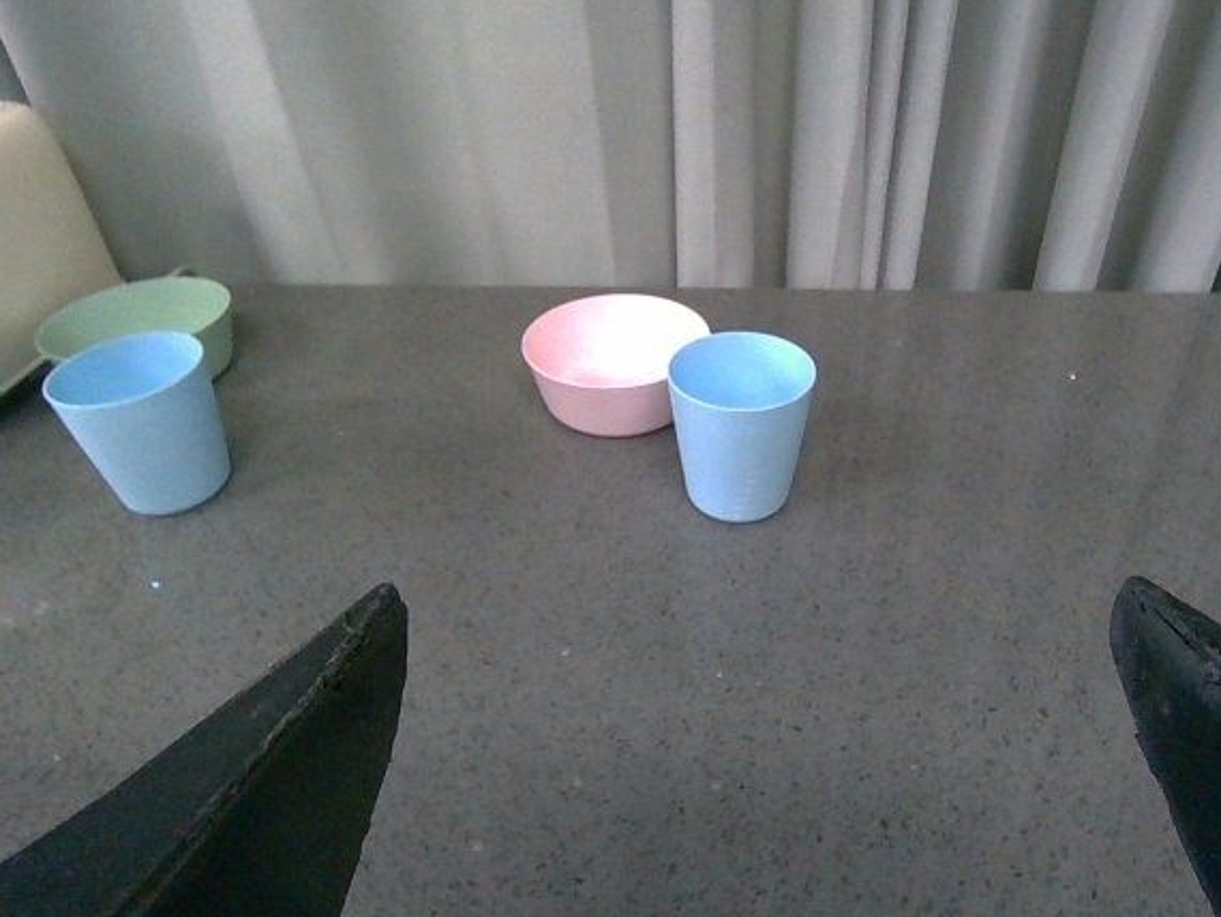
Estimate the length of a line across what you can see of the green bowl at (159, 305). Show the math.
Real size ~ 12.0 cm
Edges: (54, 314), (229, 328)
Apparent size = sqrt((229 - 54)**2 + (328 - 314)**2) = 176 px
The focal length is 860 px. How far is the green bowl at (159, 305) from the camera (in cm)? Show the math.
Depth = focal length * real size / apparent size = 860 * 12.0 / 176 = 58.6 cm
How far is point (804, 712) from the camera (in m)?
0.364
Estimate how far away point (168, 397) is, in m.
0.438
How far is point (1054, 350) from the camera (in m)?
0.621
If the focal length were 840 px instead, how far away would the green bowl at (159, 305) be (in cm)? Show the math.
Depth = focal length * real size / apparent size = 840 * 12.0 / 176 = 57.3 cm
